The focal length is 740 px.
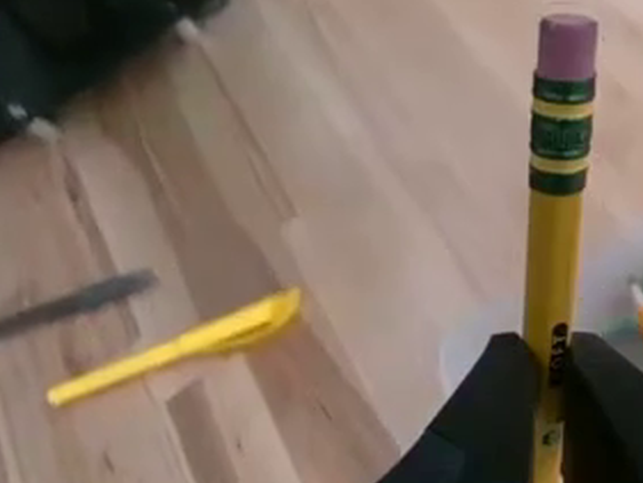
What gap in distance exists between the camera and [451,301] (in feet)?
1.083

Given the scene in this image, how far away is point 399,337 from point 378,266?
38 millimetres

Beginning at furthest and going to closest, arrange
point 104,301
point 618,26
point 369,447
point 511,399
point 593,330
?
point 104,301 > point 618,26 > point 369,447 > point 593,330 > point 511,399

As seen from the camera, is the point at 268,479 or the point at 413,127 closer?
the point at 268,479

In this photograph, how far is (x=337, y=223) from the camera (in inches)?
14.67

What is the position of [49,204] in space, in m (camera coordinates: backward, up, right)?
(-0.459, 0.021, -0.151)

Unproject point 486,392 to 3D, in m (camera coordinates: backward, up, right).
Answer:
(-0.081, -0.017, 0.018)

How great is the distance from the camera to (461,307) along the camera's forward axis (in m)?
0.327

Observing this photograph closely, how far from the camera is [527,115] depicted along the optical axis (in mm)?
352

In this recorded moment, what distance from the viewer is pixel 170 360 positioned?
1.237ft

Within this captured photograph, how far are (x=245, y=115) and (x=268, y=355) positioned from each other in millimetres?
141

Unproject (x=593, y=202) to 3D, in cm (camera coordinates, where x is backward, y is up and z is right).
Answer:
(-32.0, 1.8, 12.3)

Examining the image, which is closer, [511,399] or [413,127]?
[511,399]

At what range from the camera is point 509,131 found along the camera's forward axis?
35.3cm

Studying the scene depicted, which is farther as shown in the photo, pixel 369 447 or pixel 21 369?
pixel 21 369

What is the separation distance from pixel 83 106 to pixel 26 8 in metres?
0.063

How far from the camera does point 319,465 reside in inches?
12.84

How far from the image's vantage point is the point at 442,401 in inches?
12.35

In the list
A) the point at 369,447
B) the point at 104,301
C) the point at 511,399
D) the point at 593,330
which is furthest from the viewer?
the point at 104,301

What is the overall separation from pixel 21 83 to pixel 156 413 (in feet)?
0.723

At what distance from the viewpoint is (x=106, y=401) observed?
387 mm

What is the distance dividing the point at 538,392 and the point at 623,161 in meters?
0.265

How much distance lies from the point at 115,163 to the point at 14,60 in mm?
92
